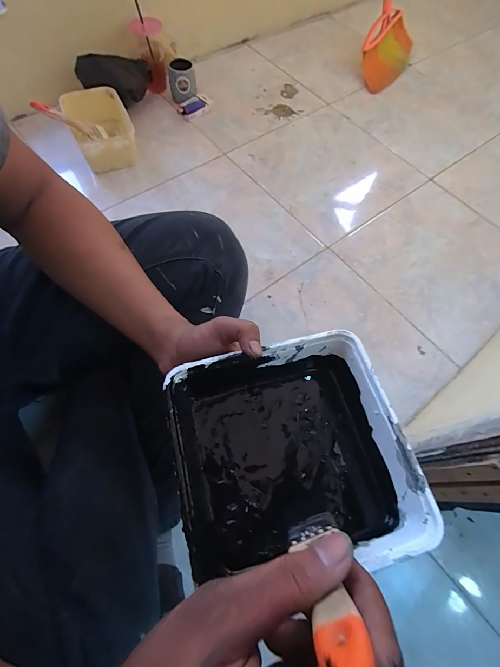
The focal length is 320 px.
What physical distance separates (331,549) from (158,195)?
0.849 m

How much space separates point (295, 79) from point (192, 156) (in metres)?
0.465

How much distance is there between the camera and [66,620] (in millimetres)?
259

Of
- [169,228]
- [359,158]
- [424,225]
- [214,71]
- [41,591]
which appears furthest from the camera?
[214,71]

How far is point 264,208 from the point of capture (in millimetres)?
800

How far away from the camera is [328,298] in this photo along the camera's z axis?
0.697m

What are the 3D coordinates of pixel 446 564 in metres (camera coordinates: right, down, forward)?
(0.301, 0.353, 0.484)

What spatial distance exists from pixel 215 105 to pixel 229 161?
213 millimetres

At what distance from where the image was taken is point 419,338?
2.178 feet

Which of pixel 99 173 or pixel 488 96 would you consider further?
pixel 488 96

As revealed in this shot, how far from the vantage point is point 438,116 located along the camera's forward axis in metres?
1.014

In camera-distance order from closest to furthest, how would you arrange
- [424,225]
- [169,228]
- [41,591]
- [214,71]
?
[41,591], [169,228], [424,225], [214,71]

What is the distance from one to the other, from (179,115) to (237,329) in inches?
35.05

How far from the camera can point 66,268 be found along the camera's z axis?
0.383m

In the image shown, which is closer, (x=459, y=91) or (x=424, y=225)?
(x=424, y=225)

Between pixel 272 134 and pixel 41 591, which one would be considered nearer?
pixel 41 591

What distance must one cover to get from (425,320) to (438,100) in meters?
0.852

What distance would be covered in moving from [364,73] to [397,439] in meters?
1.263

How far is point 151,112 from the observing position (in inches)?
37.78

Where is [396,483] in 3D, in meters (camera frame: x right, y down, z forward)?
(0.136, 0.139, 0.296)

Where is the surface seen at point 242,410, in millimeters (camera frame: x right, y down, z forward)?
(-8, 85, 354)

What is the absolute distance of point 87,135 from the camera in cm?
78.7

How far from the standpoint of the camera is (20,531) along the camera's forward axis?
320mm
